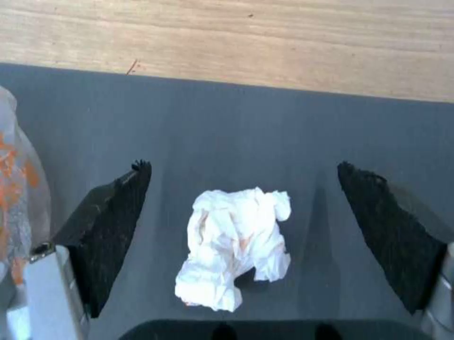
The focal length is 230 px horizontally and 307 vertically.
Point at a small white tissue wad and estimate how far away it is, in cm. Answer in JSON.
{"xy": [236, 245], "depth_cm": 9.8}
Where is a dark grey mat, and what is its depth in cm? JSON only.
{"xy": [236, 123], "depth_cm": 14.4}
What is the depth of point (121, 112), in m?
0.144
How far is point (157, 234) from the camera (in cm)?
12.1
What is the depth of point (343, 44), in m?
0.172
